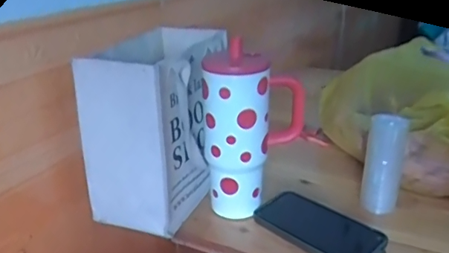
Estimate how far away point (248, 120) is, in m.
0.556
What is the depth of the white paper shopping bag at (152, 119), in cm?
64.4
